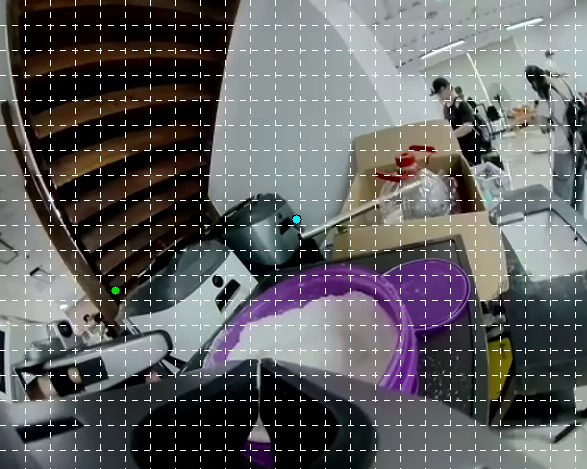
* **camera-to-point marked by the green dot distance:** 1.31 m.
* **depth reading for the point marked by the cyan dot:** 1.42 m.
